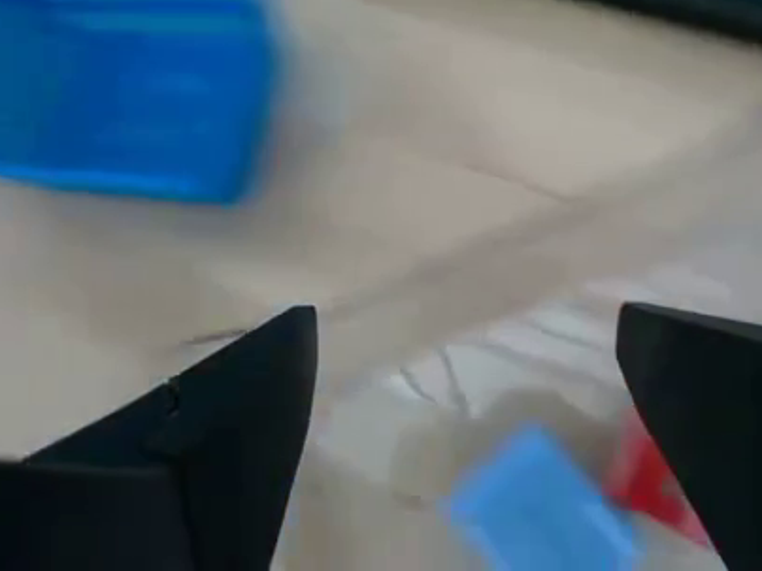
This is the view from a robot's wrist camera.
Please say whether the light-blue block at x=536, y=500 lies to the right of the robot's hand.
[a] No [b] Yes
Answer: b
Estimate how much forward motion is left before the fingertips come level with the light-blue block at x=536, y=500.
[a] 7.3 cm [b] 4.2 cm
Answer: a
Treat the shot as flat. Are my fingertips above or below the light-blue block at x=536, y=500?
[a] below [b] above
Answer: b
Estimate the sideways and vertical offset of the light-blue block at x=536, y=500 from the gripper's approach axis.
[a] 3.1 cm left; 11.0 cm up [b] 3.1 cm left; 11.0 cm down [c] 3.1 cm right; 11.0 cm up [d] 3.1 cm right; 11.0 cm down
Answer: d
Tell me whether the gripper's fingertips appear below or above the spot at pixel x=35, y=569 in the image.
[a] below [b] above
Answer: b
